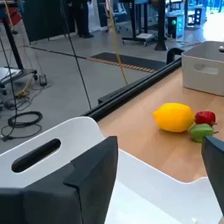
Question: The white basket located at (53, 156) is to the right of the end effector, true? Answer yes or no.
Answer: No

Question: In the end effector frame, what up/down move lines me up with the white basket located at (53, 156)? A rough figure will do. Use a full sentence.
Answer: The vertical component of the white basket located at (53, 156)'s offset from the gripper axis, in the wrist image, is 75 millimetres down.

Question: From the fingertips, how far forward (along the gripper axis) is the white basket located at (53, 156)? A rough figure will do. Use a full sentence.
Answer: Counting only the direction the gripper points, the white basket located at (53, 156) is ahead of the jaw tips by 114 millimetres.

